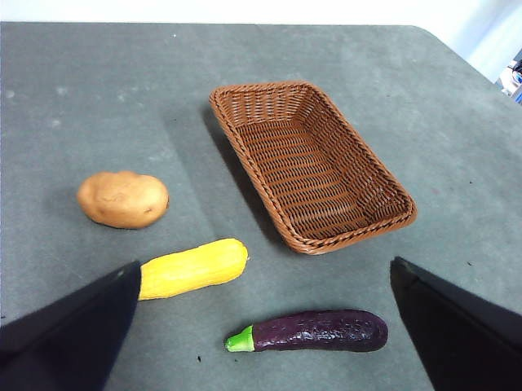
In image coordinates, the gripper lies on the following side of the eggplant: left.
The sideways direction that takes the gripper toward the potato is left.
Vertical direction in the photo, the potato to the yellow corn cob: down.
The way the yellow corn cob must go, vertically in the frame, to land at the eggplant is down.
Since the yellow corn cob won't move, the basket located at column 330, row 197 must go to the left in the image to meet it.
Vertical direction of the eggplant from the basket located at column 330, row 197 in the frame: down
